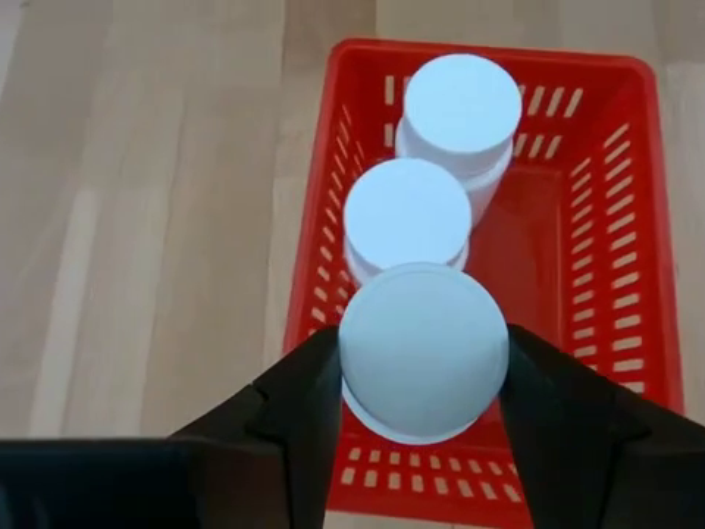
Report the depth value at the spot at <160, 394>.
About 20.0 cm
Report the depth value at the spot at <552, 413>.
About 7.5 cm
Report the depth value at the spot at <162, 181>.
About 22.9 cm
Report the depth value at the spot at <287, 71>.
About 24.1 cm
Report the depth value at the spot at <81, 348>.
About 20.8 cm
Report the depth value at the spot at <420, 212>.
About 13.9 cm
